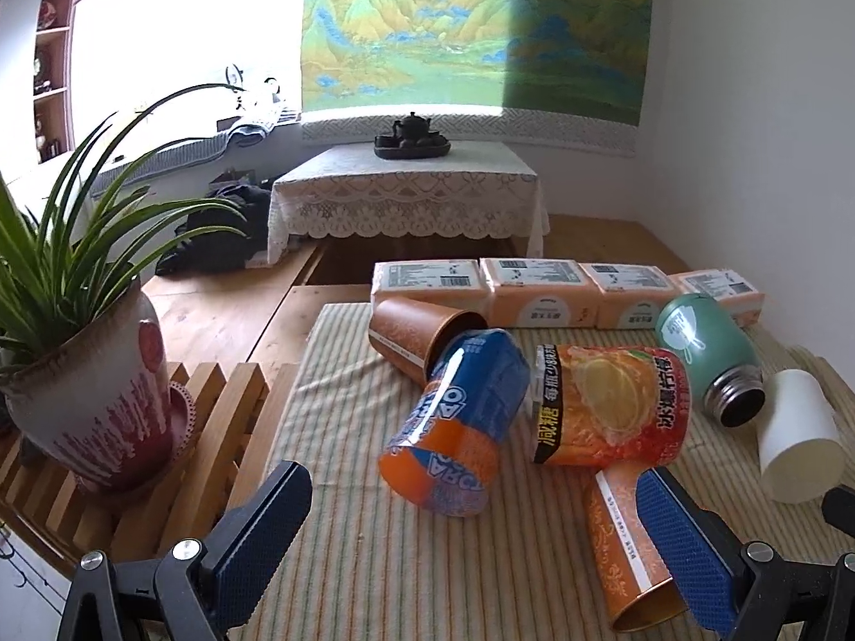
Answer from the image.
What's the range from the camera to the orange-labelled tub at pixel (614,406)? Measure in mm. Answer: Close to 223 millimeters.
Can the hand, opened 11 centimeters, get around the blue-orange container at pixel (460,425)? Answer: yes
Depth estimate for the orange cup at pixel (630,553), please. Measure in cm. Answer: I'd estimate 16 centimeters.
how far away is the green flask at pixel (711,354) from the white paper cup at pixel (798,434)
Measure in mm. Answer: Looks like 104 millimeters.
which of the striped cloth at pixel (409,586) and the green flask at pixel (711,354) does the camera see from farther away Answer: The green flask is the more distant one.
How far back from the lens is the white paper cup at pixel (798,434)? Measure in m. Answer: Somewhere near 0.21 meters.
